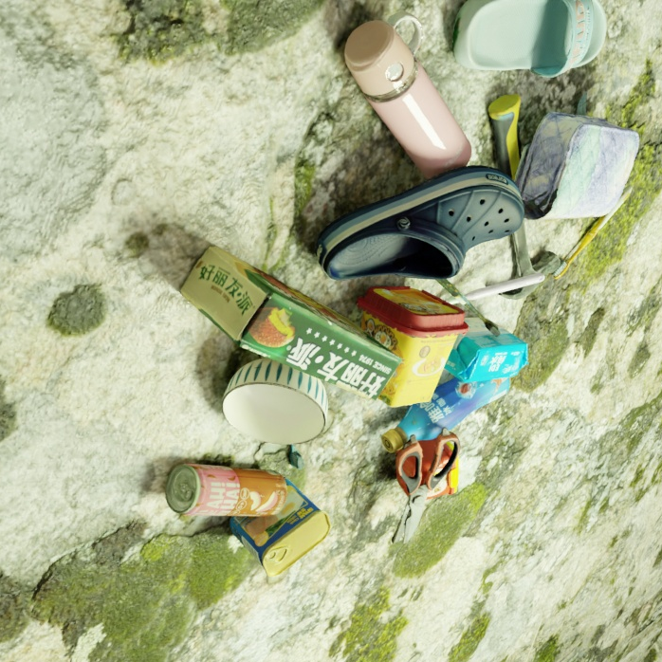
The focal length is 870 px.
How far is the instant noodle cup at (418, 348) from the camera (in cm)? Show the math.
Opposite edges: (406, 286), (406, 405)
Actual size across the view: about 14.7 cm
Apparent size = 405 - 286 = 119 px
Depth = focal length * actual size / apparent size = 870 * 14.7 / 119 = 107.5 cm
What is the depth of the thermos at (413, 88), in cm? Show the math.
Opposite edges: (371, 21), (438, 175)
Actual size across the view: about 17.7 cm
Apparent size = sqrt((438 - 371)^2 + (175 - 21)^2) = 168 px
Depth = focal length * actual size / apparent size = 870 * 17.7 / 168 = 91.7 cm
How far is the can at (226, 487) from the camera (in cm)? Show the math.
Opposite edges: (165, 489), (287, 494)
Actual size across the view: about 14.4 cm
Apparent size = sqrt((287 - 165)^2 + (494 - 489)^2) = 122 px
Depth = focal length * actual size / apparent size = 870 * 14.4 / 122 = 102.7 cm
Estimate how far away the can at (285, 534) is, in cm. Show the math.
Opposite edges: (250, 550), (311, 501)
Actual size across the view: about 9.9 cm
Apparent size = sqrt((311 - 250)^2 + (550 - 501)^2) = 78 px
Depth = focal length * actual size / apparent size = 870 * 9.9 / 78 = 110.4 cm
